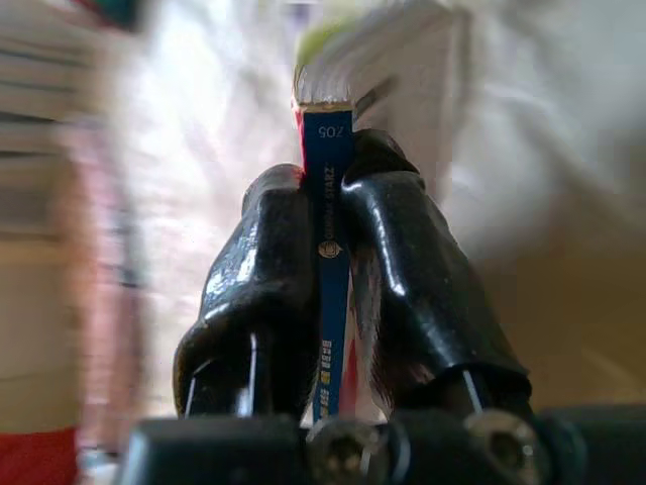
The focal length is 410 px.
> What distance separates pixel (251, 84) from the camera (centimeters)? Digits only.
43.9
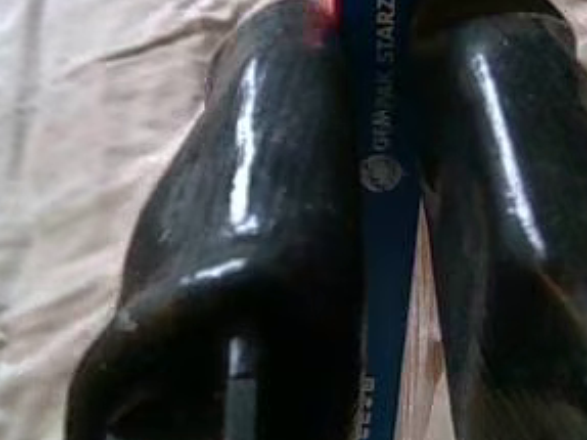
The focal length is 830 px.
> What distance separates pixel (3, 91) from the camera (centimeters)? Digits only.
63.0
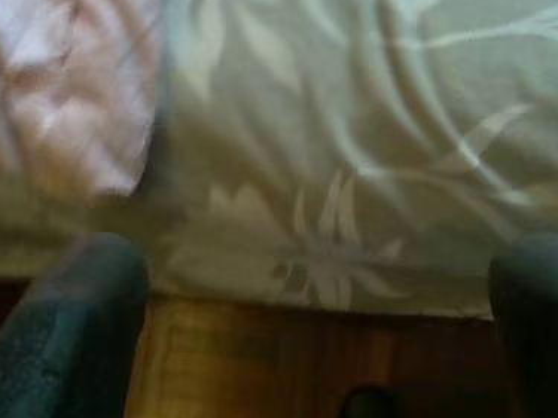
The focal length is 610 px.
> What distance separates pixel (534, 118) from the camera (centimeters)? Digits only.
25.1
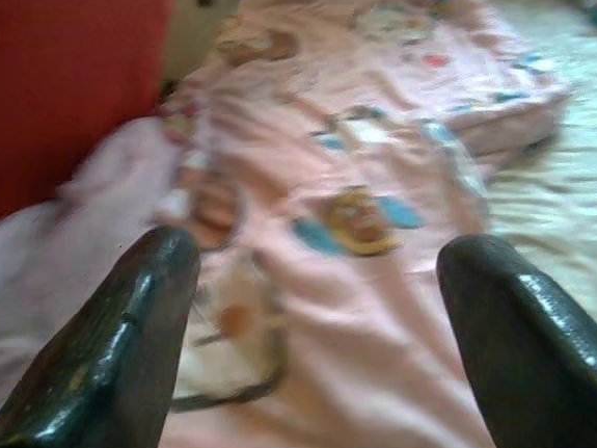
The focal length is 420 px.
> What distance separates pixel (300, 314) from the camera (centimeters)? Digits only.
29.6
